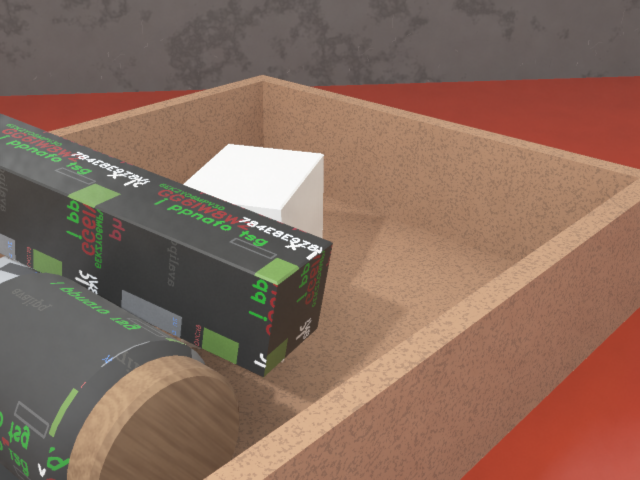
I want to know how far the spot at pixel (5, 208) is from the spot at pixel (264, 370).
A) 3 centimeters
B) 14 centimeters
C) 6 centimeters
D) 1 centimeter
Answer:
B)
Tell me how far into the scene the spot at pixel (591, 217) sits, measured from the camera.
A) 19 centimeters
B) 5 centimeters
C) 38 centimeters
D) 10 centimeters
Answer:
C)
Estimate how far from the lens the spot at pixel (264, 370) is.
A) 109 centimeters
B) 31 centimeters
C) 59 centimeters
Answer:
B)
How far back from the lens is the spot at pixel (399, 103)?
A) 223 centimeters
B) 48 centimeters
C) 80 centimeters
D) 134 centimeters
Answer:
C)
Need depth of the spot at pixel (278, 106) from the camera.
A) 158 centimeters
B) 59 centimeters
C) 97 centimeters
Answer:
B)
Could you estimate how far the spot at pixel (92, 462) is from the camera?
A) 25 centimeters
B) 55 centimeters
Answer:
A)
